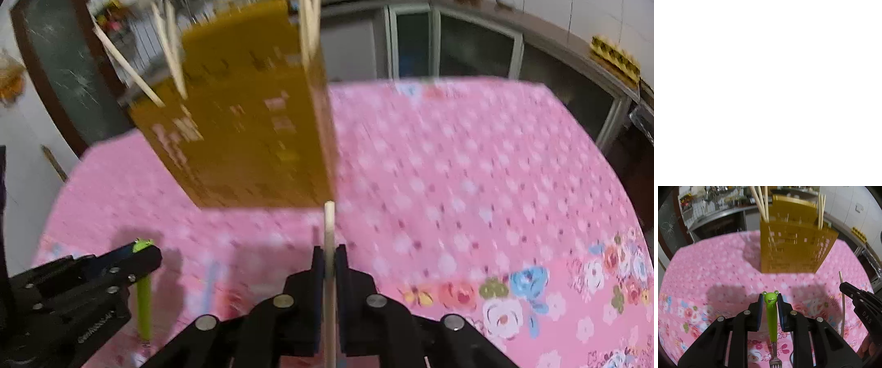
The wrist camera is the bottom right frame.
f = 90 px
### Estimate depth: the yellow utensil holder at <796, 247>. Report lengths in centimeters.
14.9 cm.

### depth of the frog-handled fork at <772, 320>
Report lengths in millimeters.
109 mm.

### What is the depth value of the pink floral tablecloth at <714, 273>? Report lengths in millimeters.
200 mm.

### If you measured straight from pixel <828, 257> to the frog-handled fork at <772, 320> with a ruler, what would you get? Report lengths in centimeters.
29.4 cm.

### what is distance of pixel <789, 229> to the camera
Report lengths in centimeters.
11.7 cm.

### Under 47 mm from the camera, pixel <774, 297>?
No.

